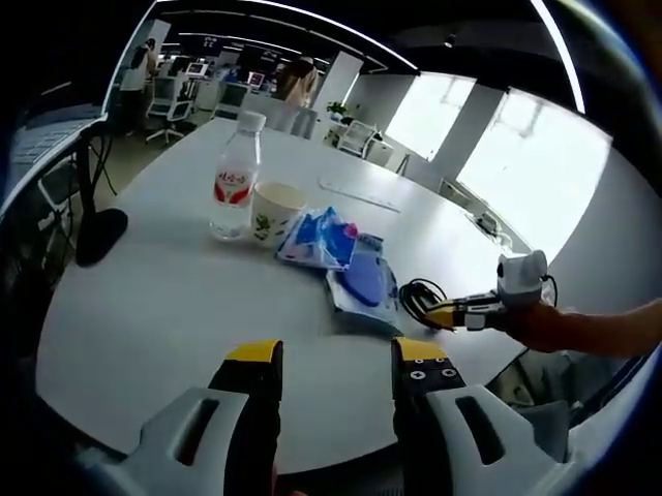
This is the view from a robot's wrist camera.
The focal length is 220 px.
<question>How big is the paper cup along its longest side, in cm? Digits only.</question>
<answer>9.0</answer>
